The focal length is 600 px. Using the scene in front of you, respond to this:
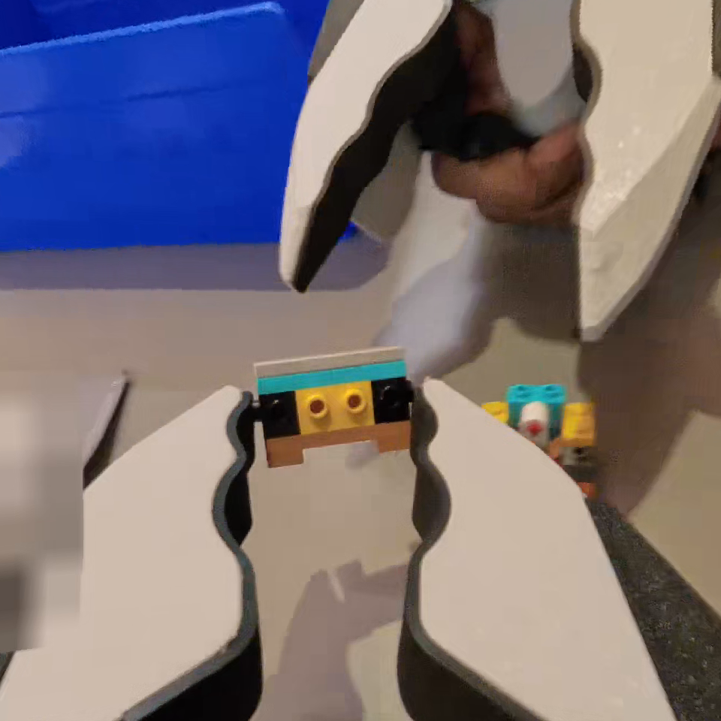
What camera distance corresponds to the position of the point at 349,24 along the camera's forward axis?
0.183m

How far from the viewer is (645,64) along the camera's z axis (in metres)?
0.140

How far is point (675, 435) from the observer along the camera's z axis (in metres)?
0.192

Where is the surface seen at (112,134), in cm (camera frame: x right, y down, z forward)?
(-10.5, -9.2, 26.4)

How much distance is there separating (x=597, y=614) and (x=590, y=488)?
0.105m

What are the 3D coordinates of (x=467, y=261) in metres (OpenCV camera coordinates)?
(0.044, -0.038, 0.264)

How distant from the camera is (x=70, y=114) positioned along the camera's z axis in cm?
26.0

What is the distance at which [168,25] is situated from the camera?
218 millimetres

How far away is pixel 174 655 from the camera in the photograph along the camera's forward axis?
0.213ft

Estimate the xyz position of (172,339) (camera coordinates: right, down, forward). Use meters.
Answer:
(-0.086, -0.007, 0.273)

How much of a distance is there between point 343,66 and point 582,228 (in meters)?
0.086

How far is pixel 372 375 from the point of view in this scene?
130 millimetres

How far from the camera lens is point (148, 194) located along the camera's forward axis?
0.952 feet

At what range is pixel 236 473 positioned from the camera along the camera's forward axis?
0.318ft
